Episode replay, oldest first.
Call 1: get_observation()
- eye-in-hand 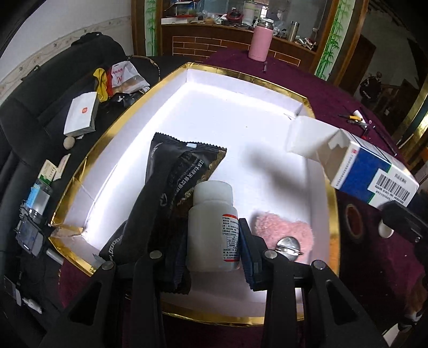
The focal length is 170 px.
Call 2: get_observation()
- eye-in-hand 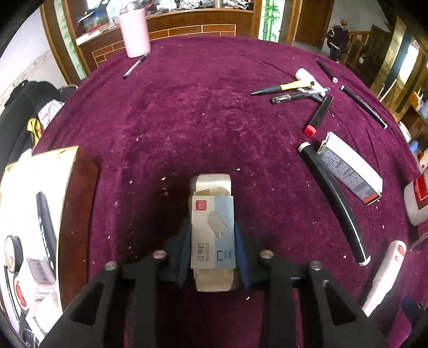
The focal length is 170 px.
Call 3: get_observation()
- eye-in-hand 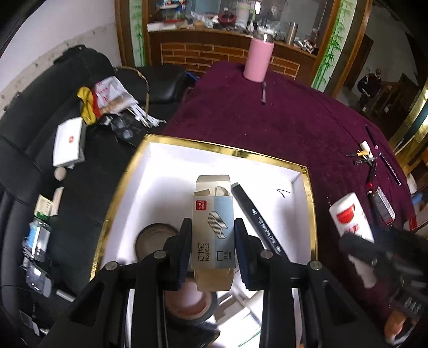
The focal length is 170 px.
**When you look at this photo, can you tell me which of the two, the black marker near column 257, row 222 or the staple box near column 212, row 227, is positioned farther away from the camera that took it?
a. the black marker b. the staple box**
a

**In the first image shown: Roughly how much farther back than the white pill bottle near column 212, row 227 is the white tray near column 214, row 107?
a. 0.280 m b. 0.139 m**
b

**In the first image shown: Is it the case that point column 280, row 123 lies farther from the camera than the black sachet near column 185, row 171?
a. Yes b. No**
a

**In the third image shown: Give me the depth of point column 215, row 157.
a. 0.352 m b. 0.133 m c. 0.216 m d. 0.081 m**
c

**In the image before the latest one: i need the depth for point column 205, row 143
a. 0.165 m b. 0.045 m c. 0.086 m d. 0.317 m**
a

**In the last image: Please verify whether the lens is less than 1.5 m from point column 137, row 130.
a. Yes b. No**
a

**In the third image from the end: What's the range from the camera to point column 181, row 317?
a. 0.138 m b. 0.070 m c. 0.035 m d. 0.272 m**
b

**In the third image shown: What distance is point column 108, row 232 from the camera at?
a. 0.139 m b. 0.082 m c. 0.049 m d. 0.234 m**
a

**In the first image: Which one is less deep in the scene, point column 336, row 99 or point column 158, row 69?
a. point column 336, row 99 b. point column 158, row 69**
a

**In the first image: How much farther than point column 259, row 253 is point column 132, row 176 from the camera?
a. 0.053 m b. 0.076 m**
b

